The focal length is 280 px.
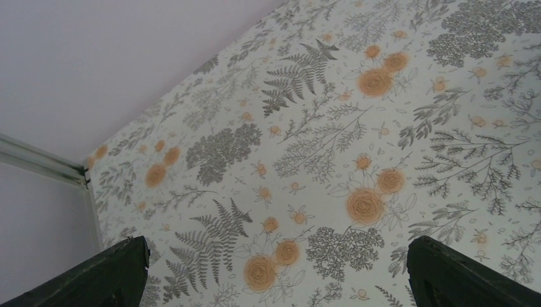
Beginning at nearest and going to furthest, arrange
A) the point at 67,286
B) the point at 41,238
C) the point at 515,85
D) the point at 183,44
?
the point at 67,286 → the point at 515,85 → the point at 41,238 → the point at 183,44

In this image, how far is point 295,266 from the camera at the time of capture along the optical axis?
0.315 meters

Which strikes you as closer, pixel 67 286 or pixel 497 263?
pixel 67 286

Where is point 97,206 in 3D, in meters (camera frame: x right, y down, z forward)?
(-0.297, 0.091, 0.467)

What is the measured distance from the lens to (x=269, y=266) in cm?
32.5

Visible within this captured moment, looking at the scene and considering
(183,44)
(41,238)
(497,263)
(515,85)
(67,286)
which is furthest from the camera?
(183,44)

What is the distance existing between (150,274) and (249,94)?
0.300 metres

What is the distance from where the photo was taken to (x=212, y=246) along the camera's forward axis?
0.361m

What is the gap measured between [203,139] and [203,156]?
0.100 ft

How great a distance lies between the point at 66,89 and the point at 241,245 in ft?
1.254

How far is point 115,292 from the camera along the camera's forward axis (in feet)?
0.259

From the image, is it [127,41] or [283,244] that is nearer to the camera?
[283,244]

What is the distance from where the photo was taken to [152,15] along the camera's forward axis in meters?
0.432

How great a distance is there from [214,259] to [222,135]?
18.3 cm

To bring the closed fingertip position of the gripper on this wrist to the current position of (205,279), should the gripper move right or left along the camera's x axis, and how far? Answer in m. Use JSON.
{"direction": "left", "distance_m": 0.085}

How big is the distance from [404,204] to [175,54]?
44.2 cm

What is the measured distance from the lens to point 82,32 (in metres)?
0.401

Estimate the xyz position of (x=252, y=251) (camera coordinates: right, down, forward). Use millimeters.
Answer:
(-24, 121, 340)

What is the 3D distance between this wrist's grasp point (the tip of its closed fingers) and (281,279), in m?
0.245

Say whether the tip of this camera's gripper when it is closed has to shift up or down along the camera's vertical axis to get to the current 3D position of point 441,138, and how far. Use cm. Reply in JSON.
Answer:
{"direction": "up", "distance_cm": 5.1}

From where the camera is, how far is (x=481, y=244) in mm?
263

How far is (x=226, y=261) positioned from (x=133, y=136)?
1.005 ft

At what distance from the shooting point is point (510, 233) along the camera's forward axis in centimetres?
25.9

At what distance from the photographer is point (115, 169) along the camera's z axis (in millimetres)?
488

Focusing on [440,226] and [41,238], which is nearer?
[440,226]

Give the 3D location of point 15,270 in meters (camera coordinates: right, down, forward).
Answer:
(-0.331, 0.152, 0.355)

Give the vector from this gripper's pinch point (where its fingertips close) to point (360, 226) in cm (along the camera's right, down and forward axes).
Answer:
(9.7, 4.8, 21.3)
